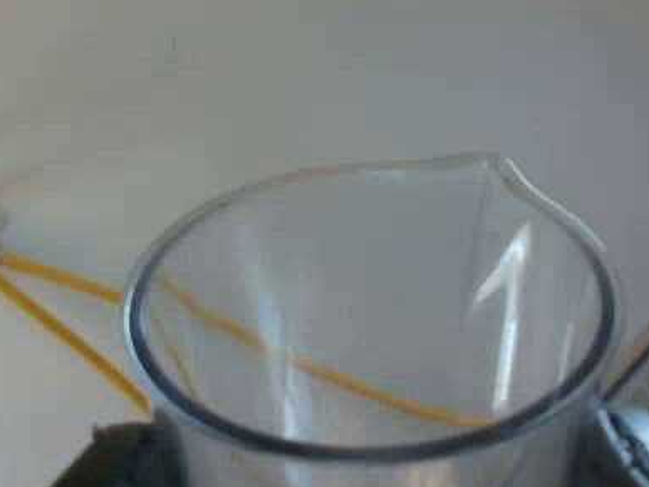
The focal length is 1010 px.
Could you tell me how far apart pixel (118, 29) and pixel (93, 405) really are (centimetres)?
=> 32.9 cm.
Could you tell me how far apart pixel (197, 116) and pixel (641, 146) really are (centimetres)?
=> 46.6 cm.
Could you tell me how far apart pixel (155, 209) and pixel (545, 7) really are (centimetres)?
=> 45.7 cm.
how far behind pixel (118, 29), depth-wise, is pixel (545, 7) (centimetres)?
=> 17.1 cm.
Out of pixel (619, 135) and pixel (197, 116), which one is the farther away?
=> Pixel (619, 135).
Depth-wise, which is further back, pixel (155, 209) or pixel (641, 146)?
=> Pixel (641, 146).
So how far away from us is pixel (93, 405) in this picture (centimetres)?
=> 90.9 cm.
